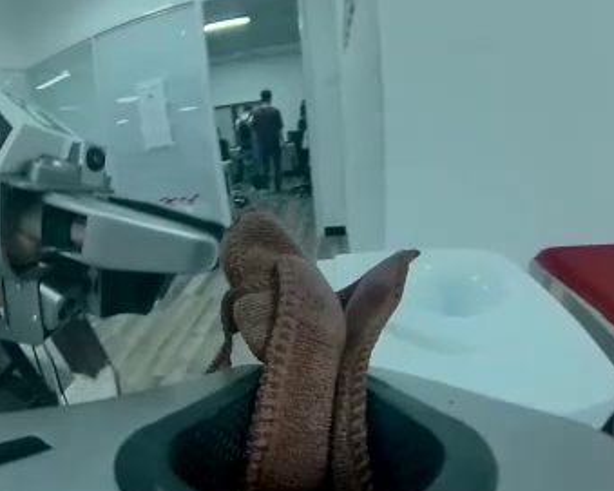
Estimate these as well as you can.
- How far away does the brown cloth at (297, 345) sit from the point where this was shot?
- 8.5 centimeters.
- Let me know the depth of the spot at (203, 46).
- 206.3 centimeters.
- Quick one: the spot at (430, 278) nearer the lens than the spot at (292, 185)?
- Yes.
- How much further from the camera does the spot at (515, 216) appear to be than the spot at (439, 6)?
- 14.4 centimeters.
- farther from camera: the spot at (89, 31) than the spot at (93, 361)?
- Yes.
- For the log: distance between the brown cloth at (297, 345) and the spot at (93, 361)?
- 147.5 centimeters.
